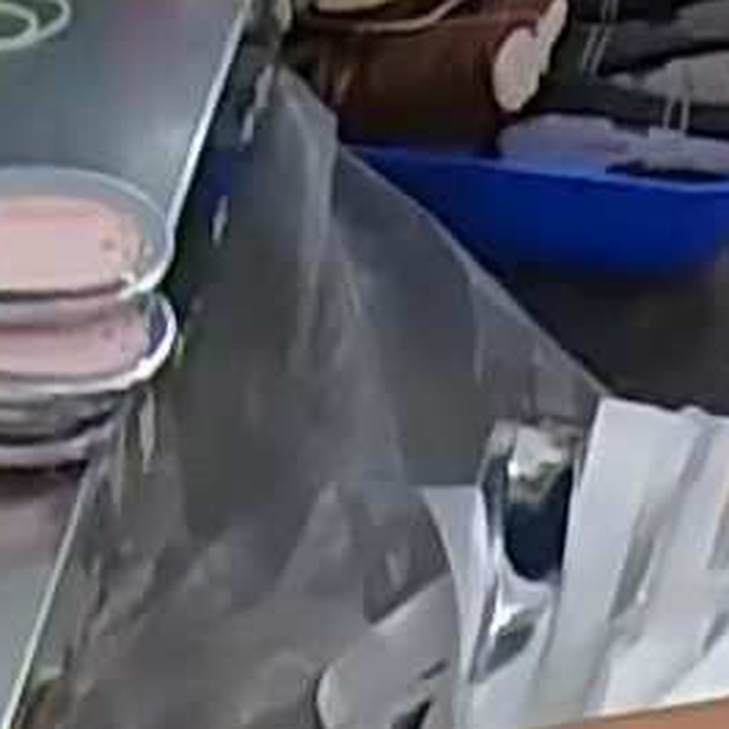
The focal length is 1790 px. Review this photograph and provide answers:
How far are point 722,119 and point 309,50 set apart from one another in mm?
378

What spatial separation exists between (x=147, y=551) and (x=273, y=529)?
0.088 meters

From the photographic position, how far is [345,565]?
1.105 metres

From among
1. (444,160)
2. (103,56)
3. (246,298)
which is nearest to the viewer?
(103,56)

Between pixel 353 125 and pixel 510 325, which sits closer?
pixel 510 325

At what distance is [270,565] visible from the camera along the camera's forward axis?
1221 millimetres

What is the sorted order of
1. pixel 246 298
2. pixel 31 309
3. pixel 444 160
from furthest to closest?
pixel 444 160 → pixel 246 298 → pixel 31 309

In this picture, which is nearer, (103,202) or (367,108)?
(103,202)

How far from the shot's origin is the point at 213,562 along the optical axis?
3.976 feet

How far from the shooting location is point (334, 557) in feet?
3.712

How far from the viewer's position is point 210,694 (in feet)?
3.461

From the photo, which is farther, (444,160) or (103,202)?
(444,160)

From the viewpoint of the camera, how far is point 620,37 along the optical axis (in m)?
1.708

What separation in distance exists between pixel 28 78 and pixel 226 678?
1.809ft

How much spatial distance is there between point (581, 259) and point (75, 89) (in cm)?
96.6

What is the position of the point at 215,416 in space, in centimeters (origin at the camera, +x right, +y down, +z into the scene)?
(-9.7, 3.4, 116.5)

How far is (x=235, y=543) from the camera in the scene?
1207mm

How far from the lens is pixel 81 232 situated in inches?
16.94

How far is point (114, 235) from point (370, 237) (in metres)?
0.830

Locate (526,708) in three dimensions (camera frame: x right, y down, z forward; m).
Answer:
(0.062, 0.131, 0.680)

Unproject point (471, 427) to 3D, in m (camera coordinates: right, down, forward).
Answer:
(0.073, 0.043, 1.221)

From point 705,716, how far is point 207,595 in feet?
2.664

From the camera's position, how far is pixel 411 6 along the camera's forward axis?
159.0 centimetres
